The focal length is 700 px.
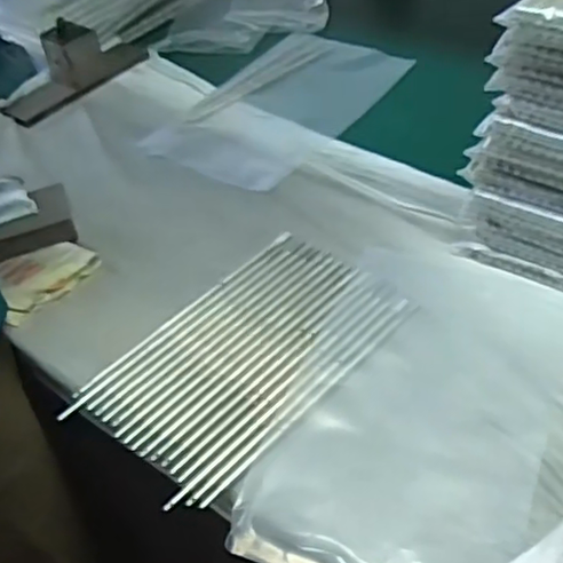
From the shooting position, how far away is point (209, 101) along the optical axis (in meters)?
0.93

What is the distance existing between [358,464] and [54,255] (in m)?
0.39

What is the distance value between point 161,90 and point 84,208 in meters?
0.27

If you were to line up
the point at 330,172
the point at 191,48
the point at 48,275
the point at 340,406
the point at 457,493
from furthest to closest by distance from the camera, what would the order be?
the point at 191,48, the point at 330,172, the point at 48,275, the point at 340,406, the point at 457,493

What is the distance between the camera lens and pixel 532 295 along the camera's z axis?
618 mm

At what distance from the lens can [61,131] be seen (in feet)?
3.01

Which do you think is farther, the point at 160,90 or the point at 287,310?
the point at 160,90

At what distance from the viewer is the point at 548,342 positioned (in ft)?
1.89

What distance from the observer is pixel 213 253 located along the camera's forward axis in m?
0.73

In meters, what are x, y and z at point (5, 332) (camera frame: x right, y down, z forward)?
(-0.248, 0.048, 0.644)

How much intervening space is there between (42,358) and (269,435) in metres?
0.24

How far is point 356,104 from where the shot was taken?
0.90m

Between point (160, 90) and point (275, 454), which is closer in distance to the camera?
point (275, 454)

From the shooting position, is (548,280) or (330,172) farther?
(330,172)

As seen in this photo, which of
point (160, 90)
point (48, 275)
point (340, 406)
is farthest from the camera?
point (160, 90)

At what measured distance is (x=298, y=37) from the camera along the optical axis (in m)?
1.04

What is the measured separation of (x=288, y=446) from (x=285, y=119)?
485 mm

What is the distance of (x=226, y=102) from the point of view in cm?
92.2

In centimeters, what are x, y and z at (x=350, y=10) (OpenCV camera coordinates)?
(12.6, -47.6, 132.5)

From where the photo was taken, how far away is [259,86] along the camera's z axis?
93.8cm

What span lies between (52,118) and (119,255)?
12.52 inches

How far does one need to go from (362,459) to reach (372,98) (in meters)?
0.54

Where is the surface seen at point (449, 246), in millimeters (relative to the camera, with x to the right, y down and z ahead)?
(159, -31, 671)
